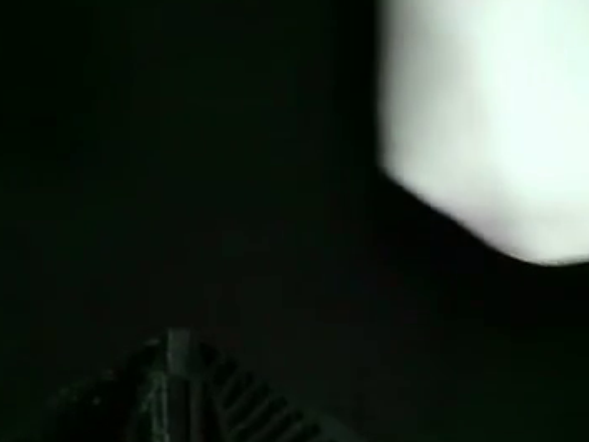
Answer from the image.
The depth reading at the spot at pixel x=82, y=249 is 173 millimeters.
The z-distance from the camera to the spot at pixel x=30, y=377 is 176 millimeters.
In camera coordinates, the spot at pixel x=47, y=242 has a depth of 172 millimeters.
